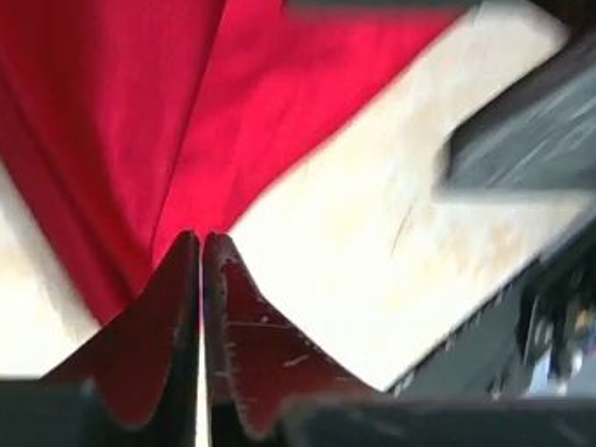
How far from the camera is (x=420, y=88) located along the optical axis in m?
0.30

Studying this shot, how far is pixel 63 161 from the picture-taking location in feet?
0.59

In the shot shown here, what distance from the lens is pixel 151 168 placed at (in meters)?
0.20

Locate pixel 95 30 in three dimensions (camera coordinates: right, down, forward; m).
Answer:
(-0.049, -0.047, 0.175)

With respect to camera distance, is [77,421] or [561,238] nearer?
[77,421]

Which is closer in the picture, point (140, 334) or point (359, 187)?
point (140, 334)

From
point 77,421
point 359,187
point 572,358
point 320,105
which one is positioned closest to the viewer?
point 77,421

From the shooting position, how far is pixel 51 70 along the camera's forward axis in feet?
0.56

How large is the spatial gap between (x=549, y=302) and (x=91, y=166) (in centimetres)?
38.8

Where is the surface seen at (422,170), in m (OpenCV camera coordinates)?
(0.052, -0.023, 0.333)

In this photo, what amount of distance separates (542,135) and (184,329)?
75 millimetres

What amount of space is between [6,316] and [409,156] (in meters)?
0.19

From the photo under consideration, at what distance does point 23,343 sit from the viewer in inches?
7.83

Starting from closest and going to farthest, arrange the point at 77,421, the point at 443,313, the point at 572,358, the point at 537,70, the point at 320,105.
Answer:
1. the point at 77,421
2. the point at 537,70
3. the point at 320,105
4. the point at 443,313
5. the point at 572,358

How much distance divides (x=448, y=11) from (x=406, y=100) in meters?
0.08

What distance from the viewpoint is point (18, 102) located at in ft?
0.54

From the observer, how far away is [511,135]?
135 millimetres

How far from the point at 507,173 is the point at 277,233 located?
13.7cm

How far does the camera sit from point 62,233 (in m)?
0.19

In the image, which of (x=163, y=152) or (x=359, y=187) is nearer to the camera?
(x=163, y=152)

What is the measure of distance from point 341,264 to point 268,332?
0.22 m

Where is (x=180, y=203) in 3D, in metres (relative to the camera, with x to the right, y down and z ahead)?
(-0.035, -0.006, 0.222)

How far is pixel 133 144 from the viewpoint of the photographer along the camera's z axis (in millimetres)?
197
